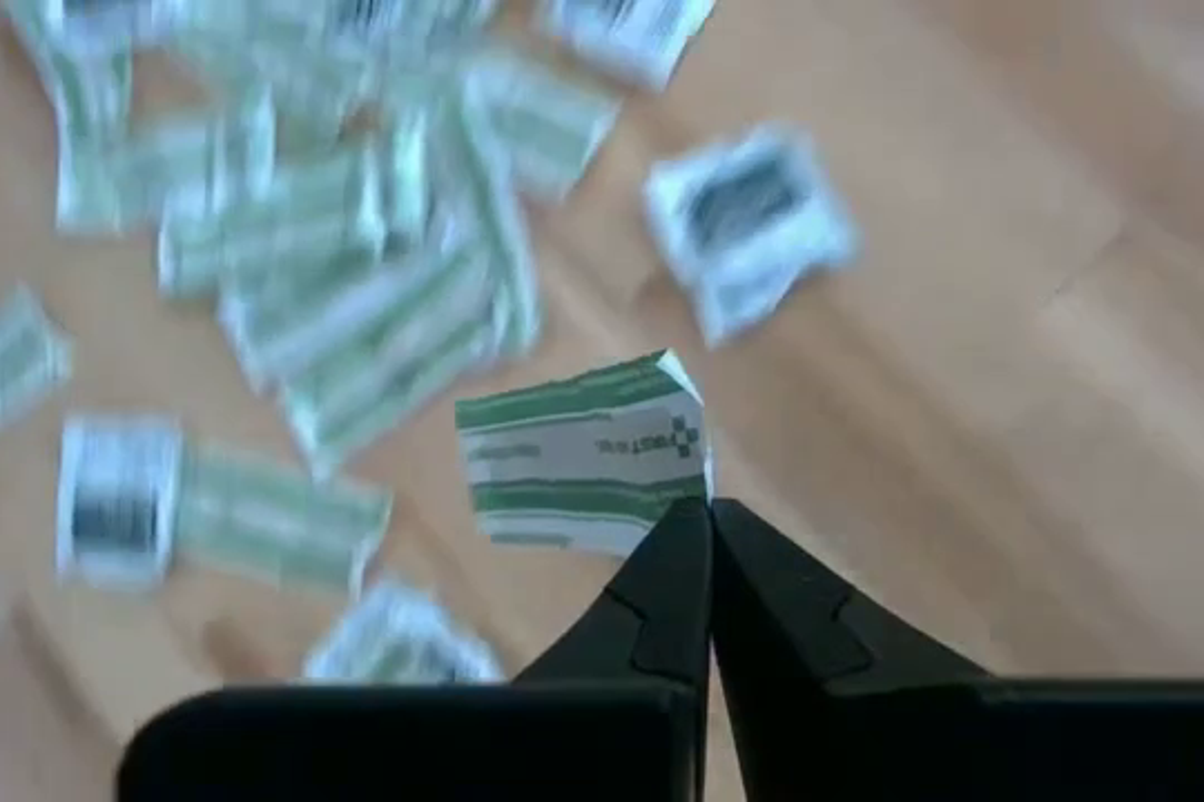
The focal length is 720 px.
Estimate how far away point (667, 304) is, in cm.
22.3
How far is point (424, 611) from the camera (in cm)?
22.6
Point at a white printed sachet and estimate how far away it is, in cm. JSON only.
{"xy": [121, 466], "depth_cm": 25.1}
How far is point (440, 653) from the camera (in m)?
0.223
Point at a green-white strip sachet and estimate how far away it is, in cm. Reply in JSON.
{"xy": [5, 368], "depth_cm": 26.5}
